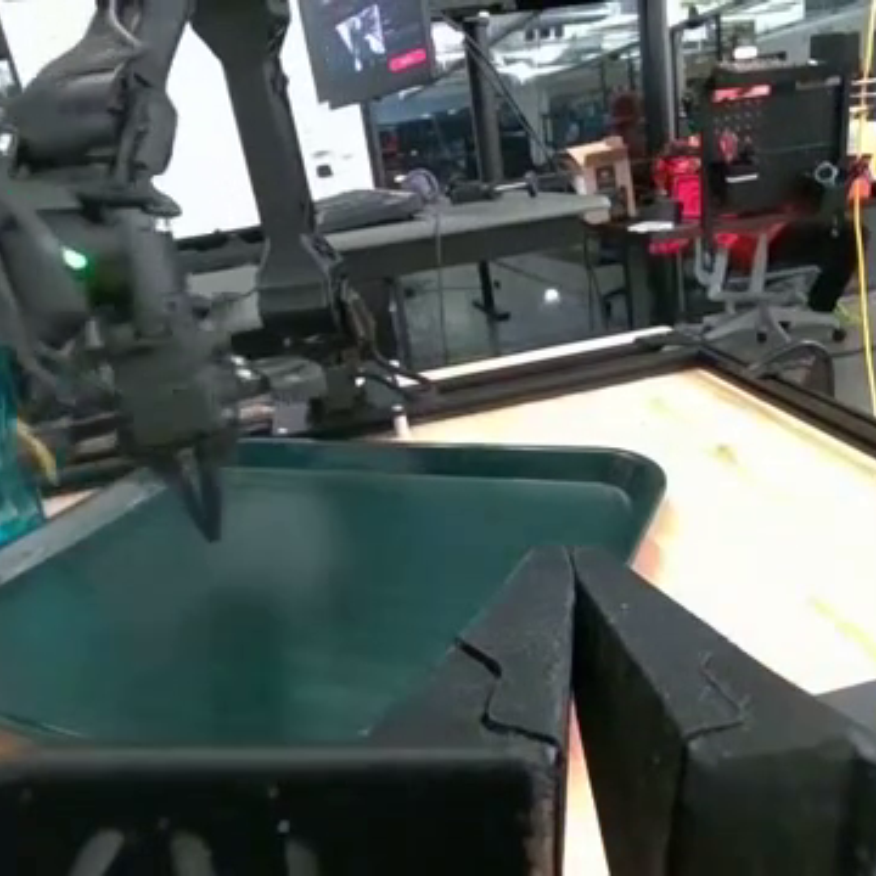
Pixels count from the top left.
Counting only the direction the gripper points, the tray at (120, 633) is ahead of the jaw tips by 30.0 centimeters.
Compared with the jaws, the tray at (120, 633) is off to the left.
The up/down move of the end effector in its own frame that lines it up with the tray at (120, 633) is 21.9 centimeters down.
